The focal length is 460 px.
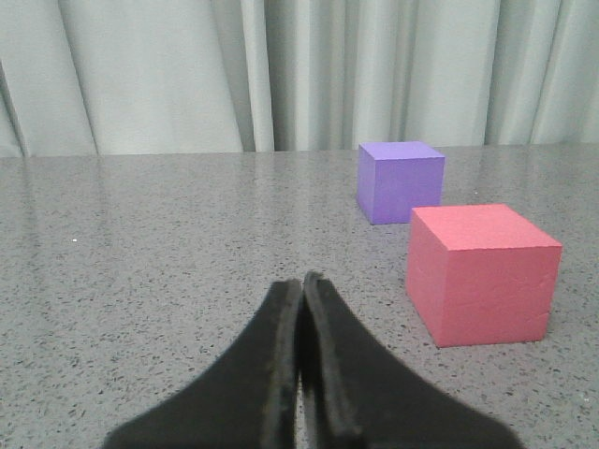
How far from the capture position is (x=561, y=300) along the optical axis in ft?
0.957

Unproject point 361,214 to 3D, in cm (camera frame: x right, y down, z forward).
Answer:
(5.7, 1.0, 42.8)

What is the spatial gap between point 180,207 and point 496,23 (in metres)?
0.482

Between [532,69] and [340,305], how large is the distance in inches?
25.93

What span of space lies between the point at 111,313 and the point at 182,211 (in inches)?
6.64

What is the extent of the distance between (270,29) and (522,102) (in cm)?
37.3

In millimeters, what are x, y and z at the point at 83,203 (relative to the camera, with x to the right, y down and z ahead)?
(-217, 0, 463)

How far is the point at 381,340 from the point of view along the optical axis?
25.5 cm

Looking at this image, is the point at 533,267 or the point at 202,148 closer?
the point at 533,267

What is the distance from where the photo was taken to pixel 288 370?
81 millimetres

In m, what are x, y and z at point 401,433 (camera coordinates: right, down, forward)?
(0.013, 0.028, 0.057)

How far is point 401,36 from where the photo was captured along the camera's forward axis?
64.8 centimetres

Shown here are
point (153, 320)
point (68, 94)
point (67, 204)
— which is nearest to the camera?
point (153, 320)

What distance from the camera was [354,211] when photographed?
1.428 feet

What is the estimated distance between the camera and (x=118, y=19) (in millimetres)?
583

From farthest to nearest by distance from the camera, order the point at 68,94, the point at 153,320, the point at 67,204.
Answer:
the point at 68,94 → the point at 67,204 → the point at 153,320

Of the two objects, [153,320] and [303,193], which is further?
[303,193]

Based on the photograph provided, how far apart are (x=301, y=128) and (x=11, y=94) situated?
378mm

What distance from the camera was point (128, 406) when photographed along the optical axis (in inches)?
8.36

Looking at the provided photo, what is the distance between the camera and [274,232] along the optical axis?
39.1 centimetres

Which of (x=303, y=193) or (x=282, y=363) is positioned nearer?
(x=282, y=363)

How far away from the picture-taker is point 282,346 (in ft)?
0.273

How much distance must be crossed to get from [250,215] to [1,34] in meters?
0.404
